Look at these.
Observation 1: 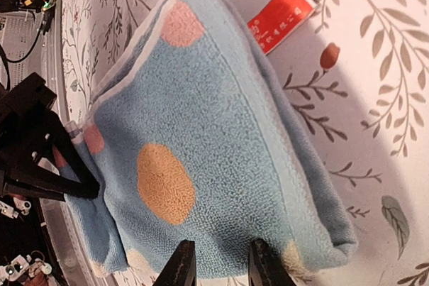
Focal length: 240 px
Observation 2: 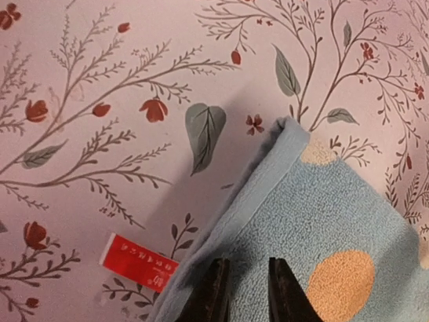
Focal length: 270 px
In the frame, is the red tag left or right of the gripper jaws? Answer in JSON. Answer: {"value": "left"}
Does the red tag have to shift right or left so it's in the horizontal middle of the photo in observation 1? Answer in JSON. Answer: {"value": "left"}
